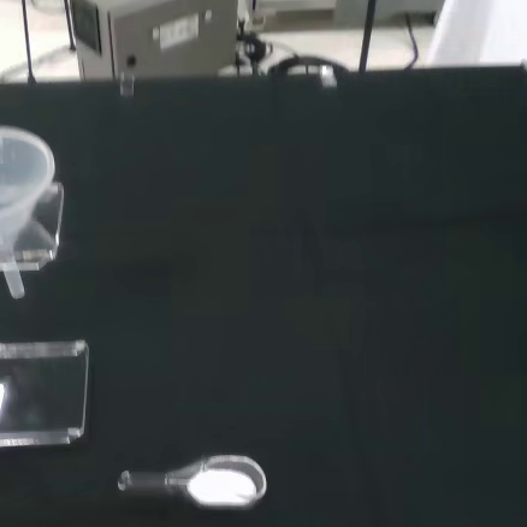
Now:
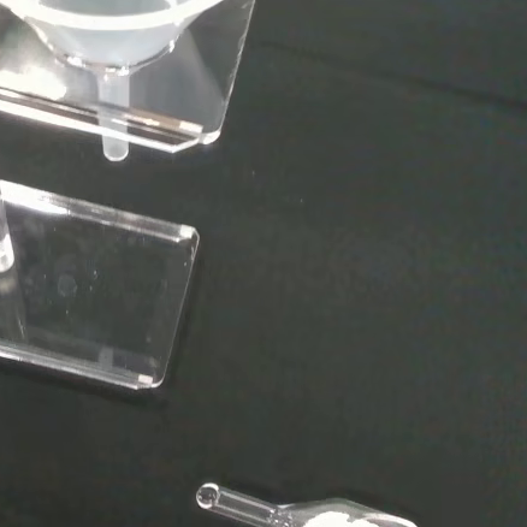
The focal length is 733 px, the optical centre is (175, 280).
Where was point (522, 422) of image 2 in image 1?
[308, 394]
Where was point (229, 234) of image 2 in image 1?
[107, 339]
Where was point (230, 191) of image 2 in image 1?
[102, 316]
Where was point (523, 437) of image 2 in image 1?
[311, 402]
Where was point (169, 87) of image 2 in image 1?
[28, 239]
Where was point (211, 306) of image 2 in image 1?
[105, 382]
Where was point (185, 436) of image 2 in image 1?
[105, 457]
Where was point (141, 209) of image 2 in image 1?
[48, 341]
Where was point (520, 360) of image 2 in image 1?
[299, 361]
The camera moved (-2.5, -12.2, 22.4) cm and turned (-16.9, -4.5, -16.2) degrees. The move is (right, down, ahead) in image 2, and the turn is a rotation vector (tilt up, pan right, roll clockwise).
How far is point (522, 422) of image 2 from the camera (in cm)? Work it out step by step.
In image 1: (308, 394)
Lens distortion: small
Without the rotation = (308, 394) rotated by (16.9, 4.5, 16.2) degrees = (360, 220)
Disparity in y = 220 - 422 = -202 px
Pixels from centre = 220 - 280 = -60 px
Depth = (focal length * move down - pixels from centre * move ahead) / disparity = (733 * (-12.2) - (-60) * 22.4) / (-202) = (-8942.6 - (-1344)) / (-202) = -7598.6 / (-202) = 37.6 cm
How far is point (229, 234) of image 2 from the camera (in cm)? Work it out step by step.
In image 1: (107, 339)
Lens distortion: small
Without the rotation = (107, 339) rotated by (16.9, 4.5, 16.2) degrees = (181, 110)
Disparity in y = 110 - 234 = -124 px
Pixels from centre = 110 - 280 = -170 px
Depth = (focal length * move down - pixels from centre * move ahead) / disparity = (733 * (-12.2) - (-170) * 22.4) / (-124) = (-8942.6 - (-3808)) / (-124) = -5134.6 / (-124) = 41.4 cm
